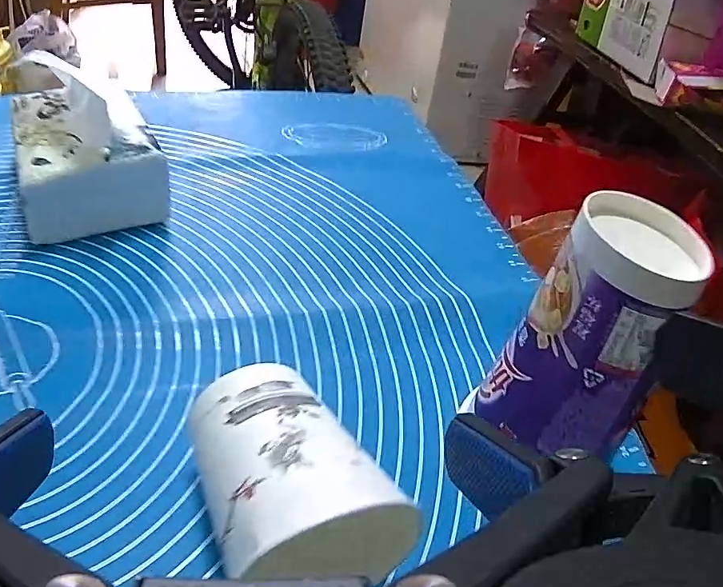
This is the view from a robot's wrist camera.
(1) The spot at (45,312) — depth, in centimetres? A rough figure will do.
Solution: 28 cm
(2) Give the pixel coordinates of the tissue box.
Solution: (89,168)
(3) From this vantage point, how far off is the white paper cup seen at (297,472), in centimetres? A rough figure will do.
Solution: 17 cm
